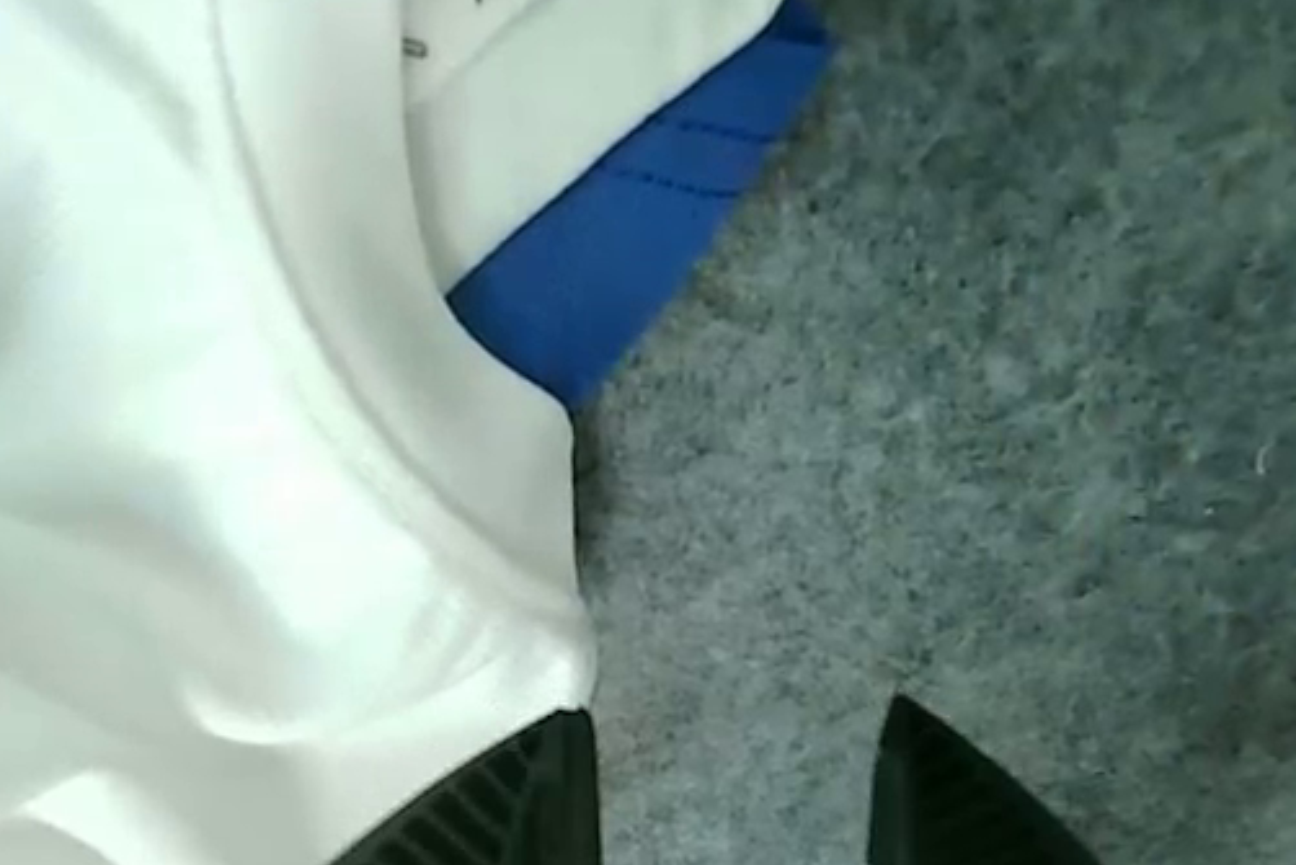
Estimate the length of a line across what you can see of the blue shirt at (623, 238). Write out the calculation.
Physical span ≈ 5.0 cm
Endpoints: (503, 359), (826, 36)
Apparent span = √((826 - 503)² + (359 - 36)²) = 457 px
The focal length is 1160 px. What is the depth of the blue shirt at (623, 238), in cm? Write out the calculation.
Depth = focal length × physical span / apparent span = 1160 × 5.0 / 457 = 12.7 cm
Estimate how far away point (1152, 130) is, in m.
0.14
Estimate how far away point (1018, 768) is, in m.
0.20
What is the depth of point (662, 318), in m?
0.15
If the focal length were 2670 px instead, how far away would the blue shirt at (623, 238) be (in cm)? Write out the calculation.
Depth = focal length × physical span / apparent span = 2670 × 5.0 / 457 = 29.2 cm
